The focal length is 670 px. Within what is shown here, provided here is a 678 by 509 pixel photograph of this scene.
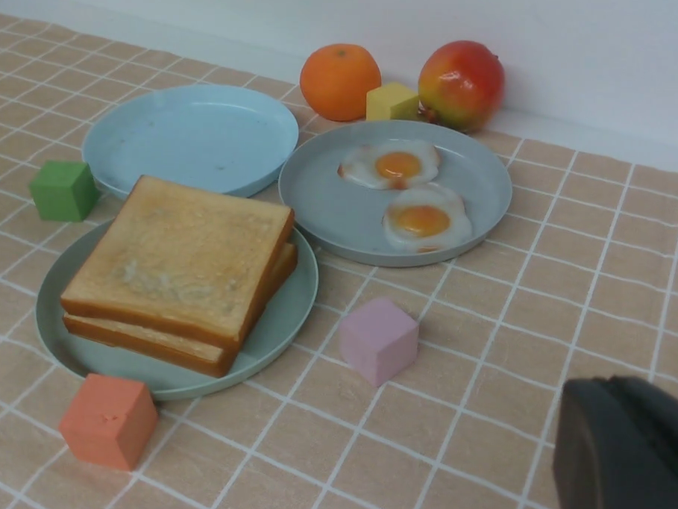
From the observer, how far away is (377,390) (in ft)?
1.352

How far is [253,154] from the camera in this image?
601mm

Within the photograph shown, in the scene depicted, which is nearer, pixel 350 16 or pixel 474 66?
pixel 474 66

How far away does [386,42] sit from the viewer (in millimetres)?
692

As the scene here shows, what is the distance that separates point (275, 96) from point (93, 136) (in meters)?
0.183

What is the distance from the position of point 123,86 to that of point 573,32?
1.446 ft

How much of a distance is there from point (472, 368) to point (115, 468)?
21.8 cm

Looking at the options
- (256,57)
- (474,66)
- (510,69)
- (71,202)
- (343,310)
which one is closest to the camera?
(343,310)

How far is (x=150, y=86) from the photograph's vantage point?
70.0 cm

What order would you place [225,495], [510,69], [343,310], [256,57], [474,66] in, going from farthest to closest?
[256,57]
[510,69]
[474,66]
[343,310]
[225,495]

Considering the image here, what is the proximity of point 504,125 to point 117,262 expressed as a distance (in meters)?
0.385

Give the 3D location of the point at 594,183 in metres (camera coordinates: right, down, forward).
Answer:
(0.214, -0.059, 0.570)

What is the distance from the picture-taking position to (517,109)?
66.6 centimetres

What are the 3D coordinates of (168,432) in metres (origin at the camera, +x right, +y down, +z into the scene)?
(-0.099, 0.104, 0.392)

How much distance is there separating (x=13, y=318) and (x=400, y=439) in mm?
275

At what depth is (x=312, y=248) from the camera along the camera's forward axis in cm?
51.2

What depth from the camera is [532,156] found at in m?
0.602

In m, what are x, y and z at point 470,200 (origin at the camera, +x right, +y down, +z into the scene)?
(0.106, -0.044, 0.549)

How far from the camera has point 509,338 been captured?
44.2 cm

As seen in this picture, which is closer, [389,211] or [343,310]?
[343,310]

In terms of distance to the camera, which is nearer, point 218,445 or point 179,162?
point 218,445

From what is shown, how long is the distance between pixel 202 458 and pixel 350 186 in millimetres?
267

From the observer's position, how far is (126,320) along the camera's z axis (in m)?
0.424
